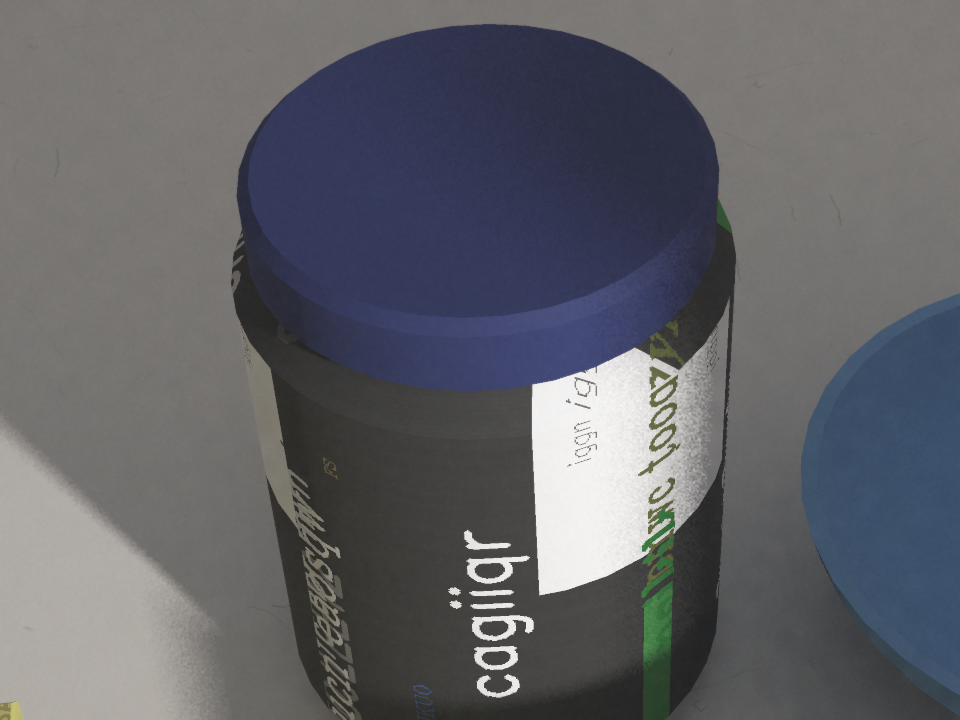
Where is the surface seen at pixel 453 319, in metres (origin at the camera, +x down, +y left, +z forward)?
(-0.006, 0.004, 0.297)

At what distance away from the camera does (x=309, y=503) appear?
33.6cm

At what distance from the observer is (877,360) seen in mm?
403

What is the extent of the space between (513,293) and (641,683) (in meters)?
0.095

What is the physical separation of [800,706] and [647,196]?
12.0 centimetres

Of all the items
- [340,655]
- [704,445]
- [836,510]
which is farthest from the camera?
[836,510]

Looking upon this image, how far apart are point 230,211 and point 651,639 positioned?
18.4 centimetres

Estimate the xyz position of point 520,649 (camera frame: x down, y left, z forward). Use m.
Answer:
(0.048, -0.007, 0.343)

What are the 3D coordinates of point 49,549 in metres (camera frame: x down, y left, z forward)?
(0.039, 0.088, 0.422)

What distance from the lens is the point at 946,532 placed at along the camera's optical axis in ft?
1.339

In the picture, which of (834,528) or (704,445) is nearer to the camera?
(704,445)

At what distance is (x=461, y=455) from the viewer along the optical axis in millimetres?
309

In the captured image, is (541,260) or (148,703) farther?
(148,703)

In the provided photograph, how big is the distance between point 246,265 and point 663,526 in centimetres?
8.0

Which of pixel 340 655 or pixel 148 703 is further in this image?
pixel 148 703

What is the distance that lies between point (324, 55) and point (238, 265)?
212mm

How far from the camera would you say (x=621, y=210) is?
31.1 centimetres

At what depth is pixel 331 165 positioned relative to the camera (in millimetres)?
322

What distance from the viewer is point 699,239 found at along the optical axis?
0.311 metres

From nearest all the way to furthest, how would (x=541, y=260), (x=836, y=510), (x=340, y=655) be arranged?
(x=541, y=260) → (x=340, y=655) → (x=836, y=510)

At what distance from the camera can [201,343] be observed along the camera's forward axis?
0.463m

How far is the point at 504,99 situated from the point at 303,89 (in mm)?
33

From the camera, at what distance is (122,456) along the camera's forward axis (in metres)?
0.439
